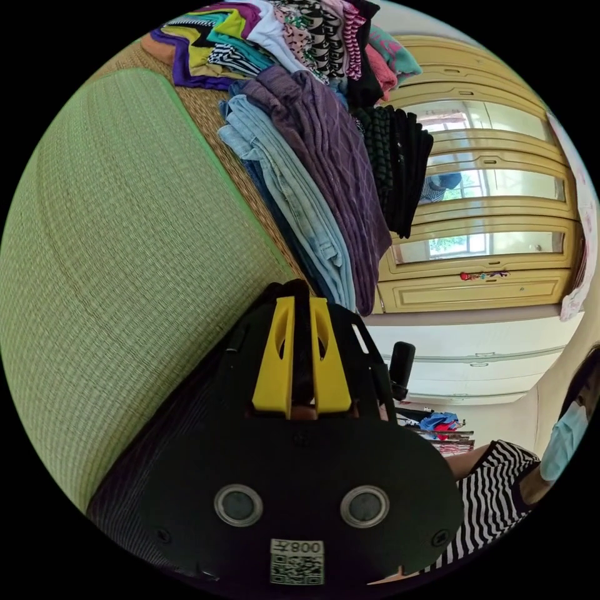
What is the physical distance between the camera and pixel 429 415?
2286 millimetres

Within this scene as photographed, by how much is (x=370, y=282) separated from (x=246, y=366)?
333 millimetres

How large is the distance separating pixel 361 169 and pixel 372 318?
159.4 cm

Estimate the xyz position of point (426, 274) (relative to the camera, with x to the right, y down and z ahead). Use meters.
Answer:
(0.939, -0.242, 1.123)

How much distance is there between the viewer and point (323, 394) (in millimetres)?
66

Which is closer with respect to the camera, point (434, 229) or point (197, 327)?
point (197, 327)

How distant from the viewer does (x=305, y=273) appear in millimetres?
328

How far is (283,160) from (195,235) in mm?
149

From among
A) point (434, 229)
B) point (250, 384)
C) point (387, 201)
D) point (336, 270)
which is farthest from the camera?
point (434, 229)

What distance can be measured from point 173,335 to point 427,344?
1975mm

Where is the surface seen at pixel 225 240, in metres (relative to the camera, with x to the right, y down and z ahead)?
(-0.098, -0.085, 0.208)

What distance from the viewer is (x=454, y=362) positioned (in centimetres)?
152.5

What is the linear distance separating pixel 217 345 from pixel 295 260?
0.198 meters

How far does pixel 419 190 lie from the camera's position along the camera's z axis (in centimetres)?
44.4

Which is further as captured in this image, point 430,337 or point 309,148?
point 430,337

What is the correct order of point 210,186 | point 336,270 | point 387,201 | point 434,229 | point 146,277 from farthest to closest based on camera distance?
point 434,229 → point 387,201 → point 336,270 → point 210,186 → point 146,277

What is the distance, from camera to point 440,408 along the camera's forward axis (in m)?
2.462

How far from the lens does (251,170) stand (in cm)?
22.0

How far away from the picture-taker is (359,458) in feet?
0.133

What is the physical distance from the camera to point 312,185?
0.683 feet

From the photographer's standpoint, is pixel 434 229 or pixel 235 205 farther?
pixel 434 229

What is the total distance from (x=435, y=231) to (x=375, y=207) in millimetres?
906

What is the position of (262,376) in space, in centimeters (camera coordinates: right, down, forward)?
(-1.7, 3.0, 7.2)
